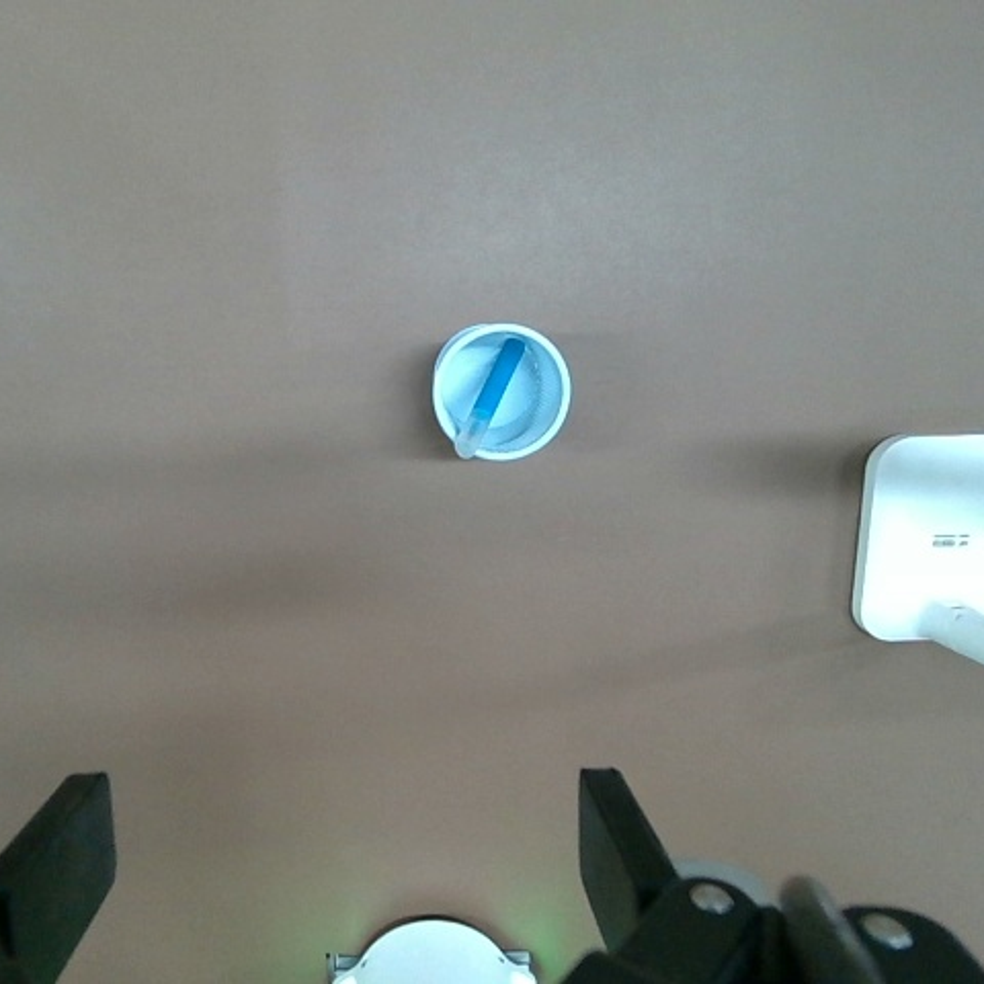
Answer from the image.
Prompt: Left of the end effector or right of it, where's the blue marker seen at x=468, y=439?
Response: right

Prompt: How much up or down, in tool terms, separates the jaws' aim from the blue marker seen at x=468, y=439? [cm]
Response: 5.4 cm up

Prompt: If we only count the gripper's forward direction, how far is the blue marker seen at x=468, y=439 from the fingertips? [cm]
Response: 36.7 cm

